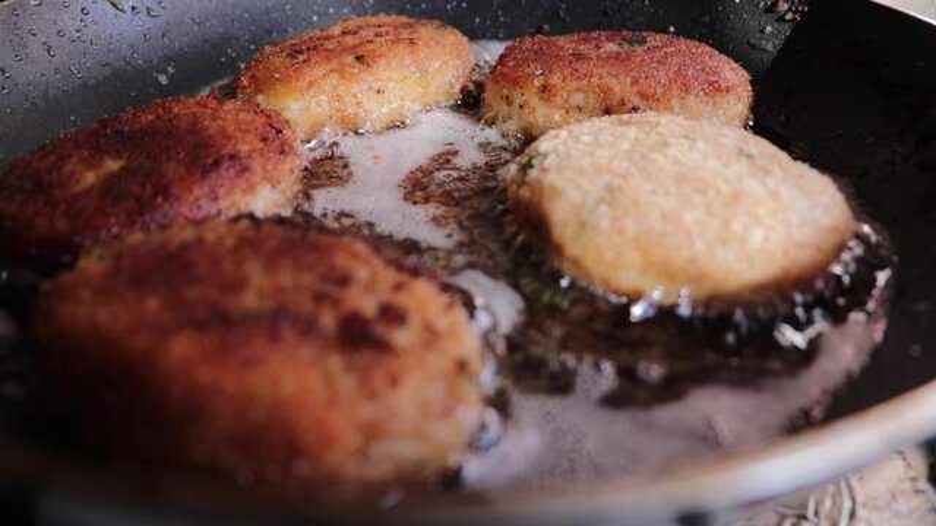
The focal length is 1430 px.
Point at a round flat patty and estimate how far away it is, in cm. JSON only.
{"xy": [263, 357], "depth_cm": 25.1}
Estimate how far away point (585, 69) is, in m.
0.368
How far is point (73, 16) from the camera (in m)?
0.372
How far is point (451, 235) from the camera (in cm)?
32.6
